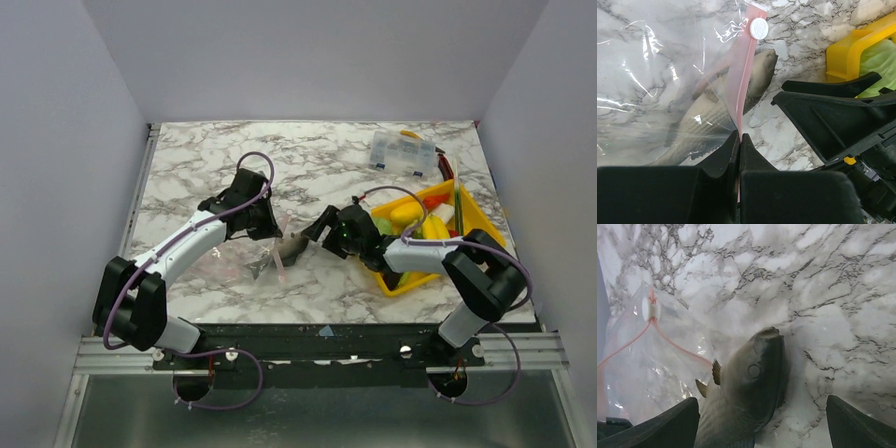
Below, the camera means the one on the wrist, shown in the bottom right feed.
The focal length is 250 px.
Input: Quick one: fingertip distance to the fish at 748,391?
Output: About 18 mm from the fish at 748,391.
